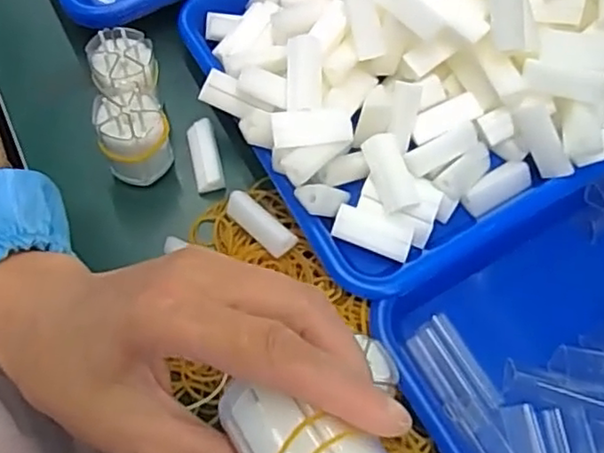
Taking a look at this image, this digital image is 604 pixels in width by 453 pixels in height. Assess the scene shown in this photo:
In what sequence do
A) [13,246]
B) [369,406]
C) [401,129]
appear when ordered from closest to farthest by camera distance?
[369,406], [13,246], [401,129]

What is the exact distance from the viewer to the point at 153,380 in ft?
0.750

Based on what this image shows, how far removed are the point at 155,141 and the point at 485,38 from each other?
0.680 feet

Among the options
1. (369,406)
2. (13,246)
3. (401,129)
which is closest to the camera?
(369,406)

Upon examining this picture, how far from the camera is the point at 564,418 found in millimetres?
355

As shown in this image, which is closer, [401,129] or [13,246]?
[13,246]

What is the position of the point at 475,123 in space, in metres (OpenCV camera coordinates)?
(0.108, -0.068, 0.390)

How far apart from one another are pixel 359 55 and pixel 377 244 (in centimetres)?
11.4

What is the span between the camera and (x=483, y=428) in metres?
0.351

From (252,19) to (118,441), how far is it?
0.268 meters

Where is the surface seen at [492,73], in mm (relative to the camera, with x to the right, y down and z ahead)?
(115, -95, 373)

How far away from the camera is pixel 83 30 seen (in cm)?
40.9

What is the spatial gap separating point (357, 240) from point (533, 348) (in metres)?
0.111

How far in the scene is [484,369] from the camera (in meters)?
0.365

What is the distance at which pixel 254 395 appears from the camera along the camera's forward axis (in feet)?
0.700

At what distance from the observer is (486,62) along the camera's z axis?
0.373 m

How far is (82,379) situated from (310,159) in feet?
0.573

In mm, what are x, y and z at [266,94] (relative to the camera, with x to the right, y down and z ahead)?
(-21, -81, 363)

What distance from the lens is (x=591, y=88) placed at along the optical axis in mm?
372

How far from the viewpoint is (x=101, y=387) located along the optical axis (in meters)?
0.223

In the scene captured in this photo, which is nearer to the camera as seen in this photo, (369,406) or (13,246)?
(369,406)

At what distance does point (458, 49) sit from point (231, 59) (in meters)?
0.146
